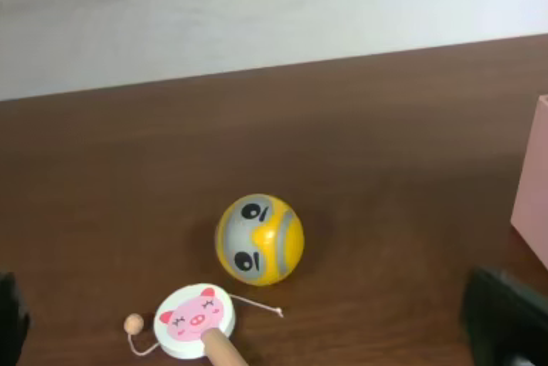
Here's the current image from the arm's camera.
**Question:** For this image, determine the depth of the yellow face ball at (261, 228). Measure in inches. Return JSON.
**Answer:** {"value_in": 11.1}

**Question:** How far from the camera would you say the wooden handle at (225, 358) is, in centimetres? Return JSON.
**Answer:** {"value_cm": 25.5}

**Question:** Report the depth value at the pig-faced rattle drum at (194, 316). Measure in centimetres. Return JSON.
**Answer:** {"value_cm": 28.3}

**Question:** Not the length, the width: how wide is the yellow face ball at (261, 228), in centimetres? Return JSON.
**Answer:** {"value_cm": 5.6}

